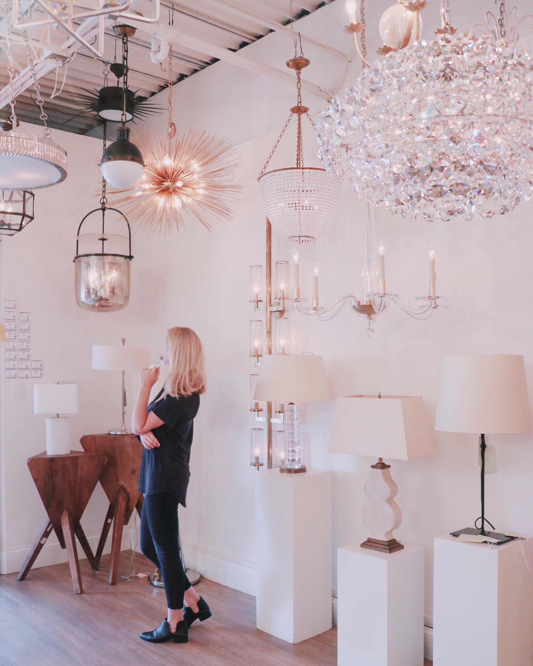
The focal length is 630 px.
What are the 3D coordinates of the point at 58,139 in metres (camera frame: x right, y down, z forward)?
(-1.55, -1.44, 4.69)

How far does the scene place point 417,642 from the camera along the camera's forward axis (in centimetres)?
278

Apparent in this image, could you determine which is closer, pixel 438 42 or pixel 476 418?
pixel 438 42

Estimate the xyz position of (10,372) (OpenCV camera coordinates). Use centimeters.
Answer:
(-177, 27, 435)

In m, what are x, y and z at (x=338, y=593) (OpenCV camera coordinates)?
(0.32, 1.17, 2.81)

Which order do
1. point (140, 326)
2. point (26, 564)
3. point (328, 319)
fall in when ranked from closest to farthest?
point (328, 319)
point (26, 564)
point (140, 326)

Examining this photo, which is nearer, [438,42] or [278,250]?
[438,42]

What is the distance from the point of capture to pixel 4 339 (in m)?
4.33

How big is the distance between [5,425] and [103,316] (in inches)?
42.7

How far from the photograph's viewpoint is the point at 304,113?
326cm

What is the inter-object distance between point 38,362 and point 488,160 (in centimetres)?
385

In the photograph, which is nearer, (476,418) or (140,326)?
(476,418)

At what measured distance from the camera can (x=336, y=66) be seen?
138 inches

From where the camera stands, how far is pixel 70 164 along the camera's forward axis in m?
4.73

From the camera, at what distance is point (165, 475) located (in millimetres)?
3131

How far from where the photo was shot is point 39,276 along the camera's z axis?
454 cm

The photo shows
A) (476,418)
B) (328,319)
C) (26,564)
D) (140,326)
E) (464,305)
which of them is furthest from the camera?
(140,326)

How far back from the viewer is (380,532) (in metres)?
2.79

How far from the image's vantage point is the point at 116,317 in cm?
493

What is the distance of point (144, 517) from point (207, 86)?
289 cm

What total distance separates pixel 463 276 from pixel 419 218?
342mm

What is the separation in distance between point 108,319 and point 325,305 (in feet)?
6.87

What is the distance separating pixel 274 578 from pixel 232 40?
3239 millimetres
